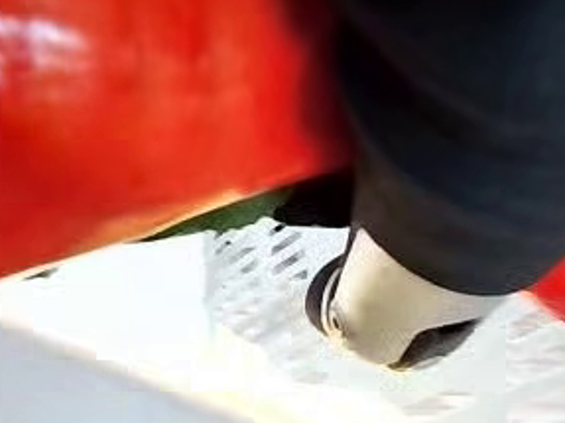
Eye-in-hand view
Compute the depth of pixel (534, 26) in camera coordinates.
Maybe 7.4 centimeters.
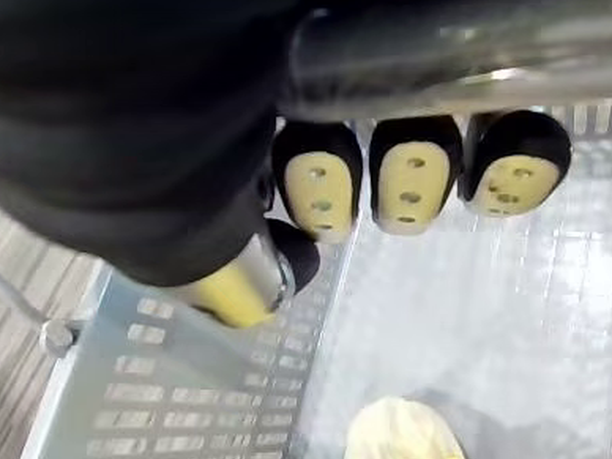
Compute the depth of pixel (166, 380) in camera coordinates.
Maybe 28.2 centimeters.
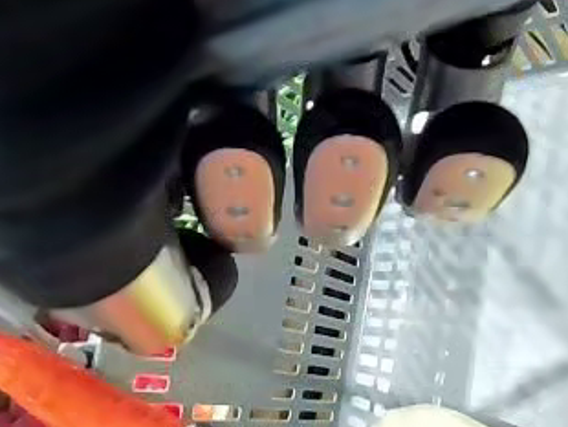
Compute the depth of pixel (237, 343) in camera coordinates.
Maybe 30.6 centimeters.
